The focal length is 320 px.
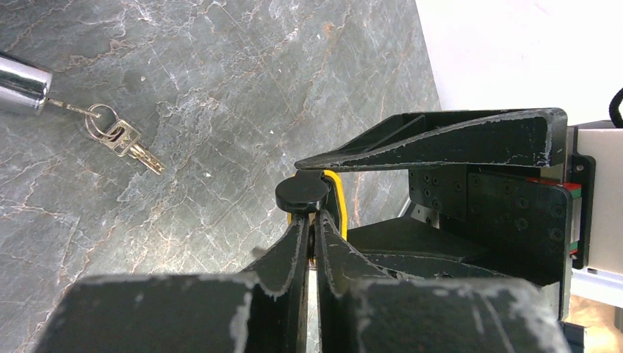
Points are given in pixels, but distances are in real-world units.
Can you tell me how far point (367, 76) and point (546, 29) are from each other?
310 millimetres

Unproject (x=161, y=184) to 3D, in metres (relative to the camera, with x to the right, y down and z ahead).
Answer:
(-0.102, 0.004, 0.208)

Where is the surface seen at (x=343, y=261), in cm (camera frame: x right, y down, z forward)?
(0.7, 2.3, 8.7)

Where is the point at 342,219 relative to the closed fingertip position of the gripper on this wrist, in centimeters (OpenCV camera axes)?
(1.6, 0.3, 1.7)

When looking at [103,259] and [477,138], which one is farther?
[103,259]

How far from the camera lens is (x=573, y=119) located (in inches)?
20.96

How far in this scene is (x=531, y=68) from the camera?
51.7 cm

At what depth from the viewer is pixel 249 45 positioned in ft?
0.854

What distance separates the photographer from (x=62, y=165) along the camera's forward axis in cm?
16.8

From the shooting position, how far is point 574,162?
13.1cm

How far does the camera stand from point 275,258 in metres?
0.089

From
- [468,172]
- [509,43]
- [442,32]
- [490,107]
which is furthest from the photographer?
[490,107]

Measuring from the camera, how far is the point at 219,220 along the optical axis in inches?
9.46

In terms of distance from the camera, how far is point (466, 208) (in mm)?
173

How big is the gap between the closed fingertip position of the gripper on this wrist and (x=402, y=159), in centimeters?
5.2

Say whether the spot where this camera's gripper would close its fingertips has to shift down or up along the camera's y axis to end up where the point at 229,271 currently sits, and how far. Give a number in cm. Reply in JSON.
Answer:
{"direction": "down", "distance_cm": 5.4}

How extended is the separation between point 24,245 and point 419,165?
0.199 metres

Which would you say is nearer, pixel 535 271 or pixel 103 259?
pixel 535 271

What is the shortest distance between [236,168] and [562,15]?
522mm

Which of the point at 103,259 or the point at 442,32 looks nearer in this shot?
the point at 103,259

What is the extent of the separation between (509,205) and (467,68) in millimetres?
499

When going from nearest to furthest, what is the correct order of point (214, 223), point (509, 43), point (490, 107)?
point (214, 223) < point (509, 43) < point (490, 107)

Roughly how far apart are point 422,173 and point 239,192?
0.140 m

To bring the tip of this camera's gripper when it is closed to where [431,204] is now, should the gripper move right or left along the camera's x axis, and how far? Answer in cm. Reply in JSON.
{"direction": "right", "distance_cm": 7.3}

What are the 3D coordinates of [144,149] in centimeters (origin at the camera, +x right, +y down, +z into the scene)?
(-10.7, -1.7, 19.7)

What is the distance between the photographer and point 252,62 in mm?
263
